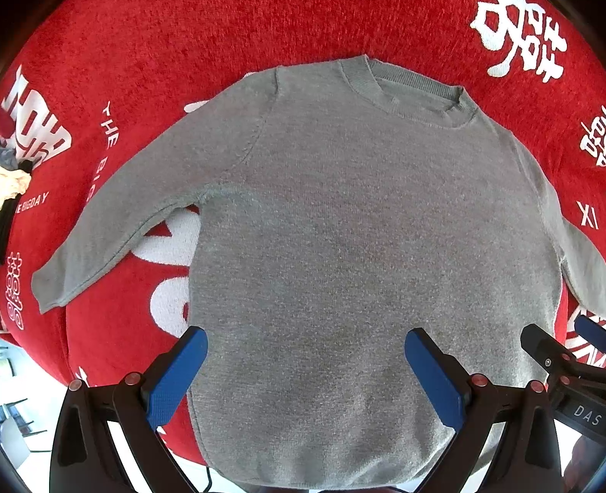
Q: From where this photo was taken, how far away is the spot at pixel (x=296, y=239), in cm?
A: 19.5 cm
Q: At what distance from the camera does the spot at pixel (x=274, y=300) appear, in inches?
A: 7.3 in
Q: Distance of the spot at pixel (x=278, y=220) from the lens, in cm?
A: 20.0 cm
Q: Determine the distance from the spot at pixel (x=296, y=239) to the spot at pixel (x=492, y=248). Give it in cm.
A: 20.3 cm
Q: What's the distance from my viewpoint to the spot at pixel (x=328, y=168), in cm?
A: 20.9 cm
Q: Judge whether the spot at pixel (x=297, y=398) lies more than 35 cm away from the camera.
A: no
